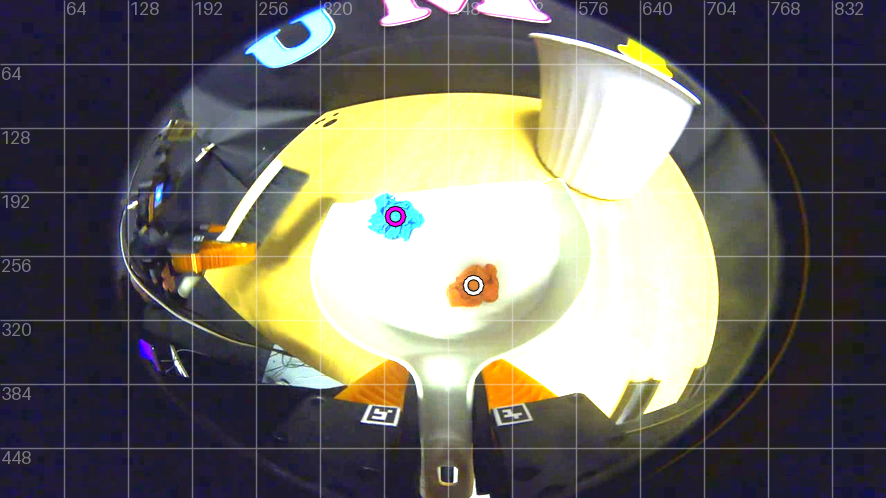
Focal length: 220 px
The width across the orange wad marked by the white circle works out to 3.9 cm.
